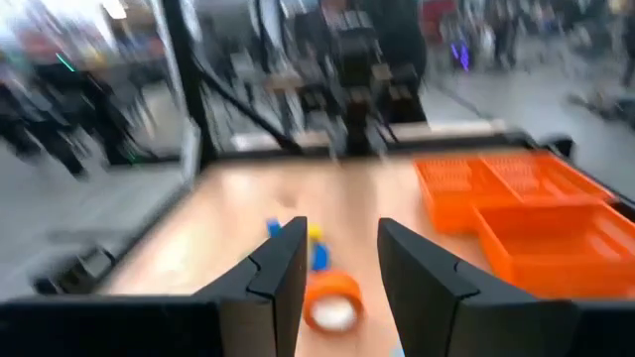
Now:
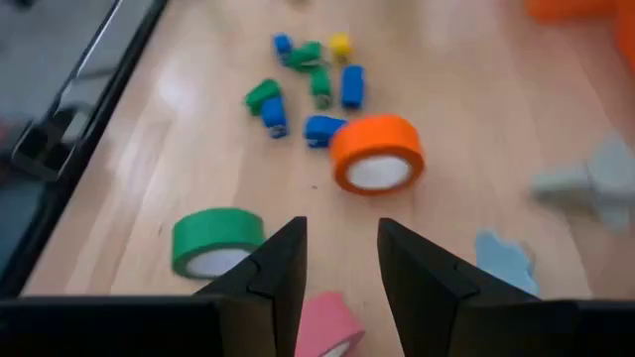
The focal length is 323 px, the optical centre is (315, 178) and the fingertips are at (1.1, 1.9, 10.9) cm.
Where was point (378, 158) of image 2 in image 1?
[335, 302]
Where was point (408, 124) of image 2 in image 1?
[354, 281]
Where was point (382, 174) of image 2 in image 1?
[337, 317]
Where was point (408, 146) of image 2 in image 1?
[354, 294]
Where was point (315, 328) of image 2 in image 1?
out of view
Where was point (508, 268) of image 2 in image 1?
out of view
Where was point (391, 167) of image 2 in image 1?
[343, 311]
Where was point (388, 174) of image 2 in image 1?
[341, 317]
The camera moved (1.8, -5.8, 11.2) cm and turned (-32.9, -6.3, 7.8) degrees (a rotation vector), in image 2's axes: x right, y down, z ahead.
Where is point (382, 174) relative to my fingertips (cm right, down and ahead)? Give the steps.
Match in image 1: (337, 317)
Lens distortion: small
With the camera's turn undone = (337, 317) rotated by (32.9, 6.3, -7.8) degrees = (377, 118)
Shift in y = 118 − 174 = -56 px
Pixels from centre = 118 − 178 = -60 px
Depth = (focal length × move down − pixels from centre × move ahead) / shift = (323 × (-5.8) − (-60) × 11.2) / (-56) = (-1873.4 − (-672)) / (-56) = -1201.4 / (-56) = 21.5 cm
Right of the camera = (x − centre x) × depth / focal length = (382 − 315) × 21.5 / 323 = 4.5 cm
Down from the camera = (y − centre y) × depth / focal length = (174 − 178) × 21.5 / 323 = -0.3 cm
Offset = (right, down, depth) − fingertips = (4.5, -0.3, 21.5) − (1.1, 1.9, 10.9) = (3.4, -2.2, 10.6) cm
Between the fingers? no
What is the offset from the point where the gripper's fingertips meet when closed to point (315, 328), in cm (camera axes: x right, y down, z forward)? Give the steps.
Match in image 1: out of view, so can't triangulate
Estimated depth ≈ 14.6 cm
Right of the camera = (x − centre x) × depth / focal length = (315 − 315) × 14.6 / 323 = 0.0 cm
Down from the camera = (y − centre y) × depth / focal length = (328 − 178) × 14.6 / 323 = 6.8 cm
Offset = (right, down, depth) − fingertips = (0.0, 6.8, 14.6) − (1.1, 1.9, 10.9) = (-1.1, 4.9, 3.7) cm
Between the fingers? no
